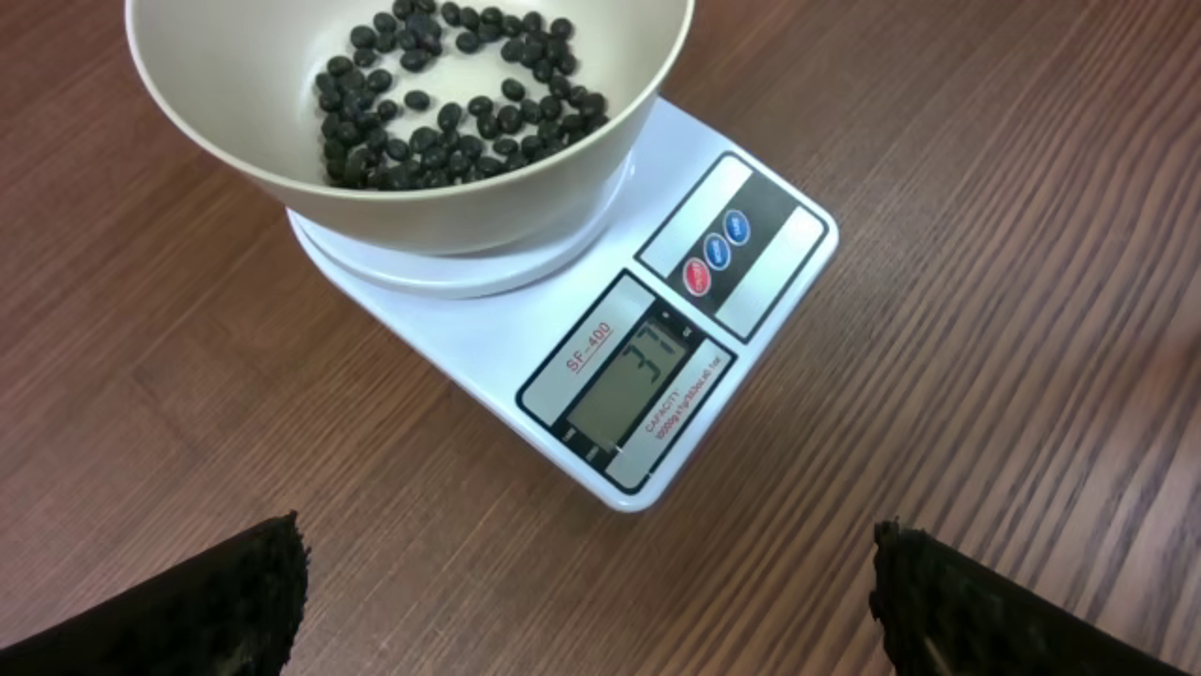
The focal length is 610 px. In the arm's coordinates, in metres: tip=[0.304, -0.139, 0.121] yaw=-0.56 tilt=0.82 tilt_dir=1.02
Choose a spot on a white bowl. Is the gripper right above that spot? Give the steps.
White bowl: at (231, 55)
Going straight down, the gripper lands at: (599, 566)
Gap right in the image ≈ -0.128 m
Gap up in the image ≈ 0.161 m
Image right, in the arm's axes = (cos(yaw), sin(yaw)) = (cos(-0.56), sin(-0.56)) = (0.847, -0.531)
Image up, in the arm's axes = (-sin(yaw), cos(yaw)) = (0.531, 0.847)
Move = gap right × image right + gap up × image up = -0.128 × (0.847, -0.531) + 0.161 × (0.531, 0.847) = (-0.023, 0.204) m
Goal = tip + move = (0.304, -0.139) + (-0.023, 0.204) = (0.281, 0.065) m
Distance to move = √((-0.023)² + 0.204²) = 0.205 m
Lined up (within 0.02 m)? 0.205 ≥ 0.02, so no
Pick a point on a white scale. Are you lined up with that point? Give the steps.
White scale: at (603, 325)
Going straight down, the gripper lands at: (599, 566)
Gap right in the image ≈ 0.000 m
Gap up in the image ≈ 0.085 m
Image right, in the arm's axes = (cos(yaw), sin(yaw)) = (cos(-0.56), sin(-0.56)) = (0.847, -0.531)
Image up, in the arm's axes = (-sin(yaw), cos(yaw)) = (0.531, 0.847)
Move = gap right × image right + gap up × image up = 0.000 × (0.847, -0.531) + 0.085 × (0.531, 0.847) = (0.045, 0.072) m
Goal = tip + move = (0.304, -0.139) + (0.045, 0.072) = (0.349, -0.067) m
Distance to move = √(0.045² + 0.072²) = 0.085 m
Lined up (within 0.02 m)? 0.085 ≥ 0.02, so no
